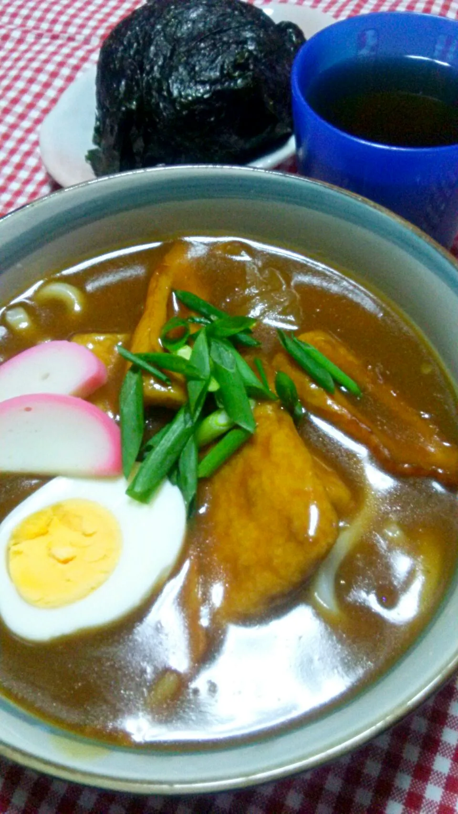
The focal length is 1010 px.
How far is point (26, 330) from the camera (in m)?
0.324
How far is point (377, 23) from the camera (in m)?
0.350
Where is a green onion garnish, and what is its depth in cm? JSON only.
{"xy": [131, 417], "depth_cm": 28.6}
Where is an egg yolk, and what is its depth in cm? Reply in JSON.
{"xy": [64, 552], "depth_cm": 27.3}
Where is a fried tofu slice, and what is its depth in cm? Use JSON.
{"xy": [264, 520], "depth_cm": 27.4}
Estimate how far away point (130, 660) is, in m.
0.265
